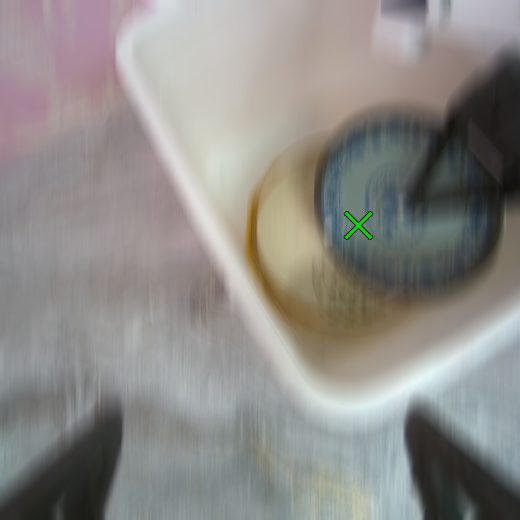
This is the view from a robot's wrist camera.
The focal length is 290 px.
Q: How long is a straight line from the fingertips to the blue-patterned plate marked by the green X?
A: 0.191 m
